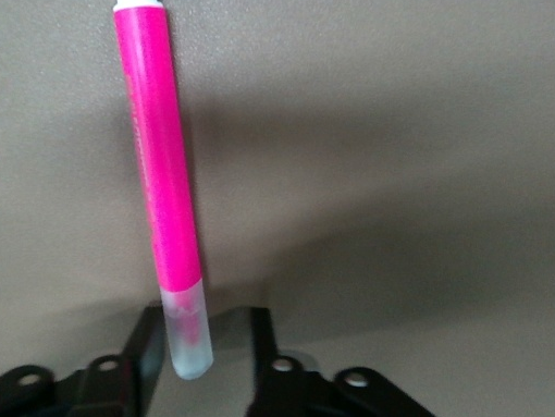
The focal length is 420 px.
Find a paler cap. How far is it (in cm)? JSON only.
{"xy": [189, 336], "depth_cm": 14.9}
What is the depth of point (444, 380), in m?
0.164
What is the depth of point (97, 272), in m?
0.153
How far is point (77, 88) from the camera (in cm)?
13.5
